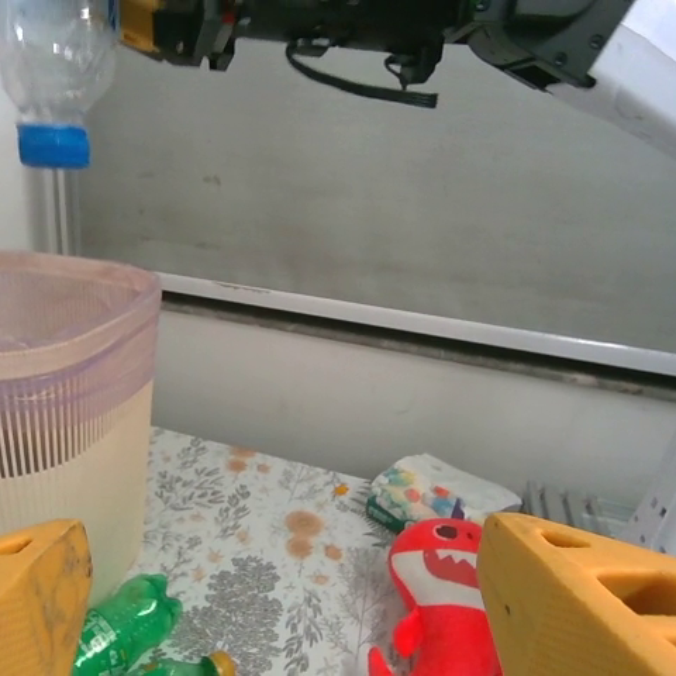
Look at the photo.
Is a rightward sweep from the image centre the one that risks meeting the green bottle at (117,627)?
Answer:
No.
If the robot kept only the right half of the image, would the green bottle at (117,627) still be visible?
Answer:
No.
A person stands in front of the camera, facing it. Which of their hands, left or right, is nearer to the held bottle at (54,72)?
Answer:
Right.
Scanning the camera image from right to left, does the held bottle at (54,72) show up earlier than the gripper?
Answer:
No.
